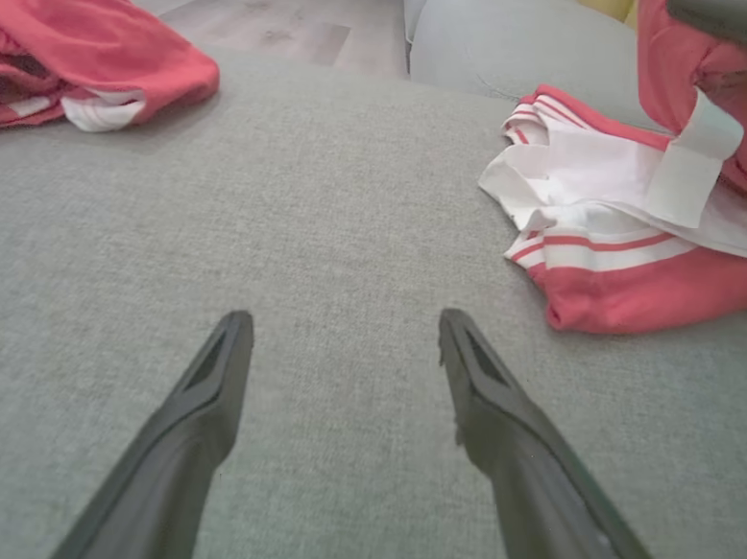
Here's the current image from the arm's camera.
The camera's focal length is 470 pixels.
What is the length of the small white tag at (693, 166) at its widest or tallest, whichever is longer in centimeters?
Probably 4.8 cm.

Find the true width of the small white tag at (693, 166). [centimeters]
About 2.3 cm, judging by the image.

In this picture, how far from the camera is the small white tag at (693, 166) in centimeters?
Somewhere near 19.5 cm.

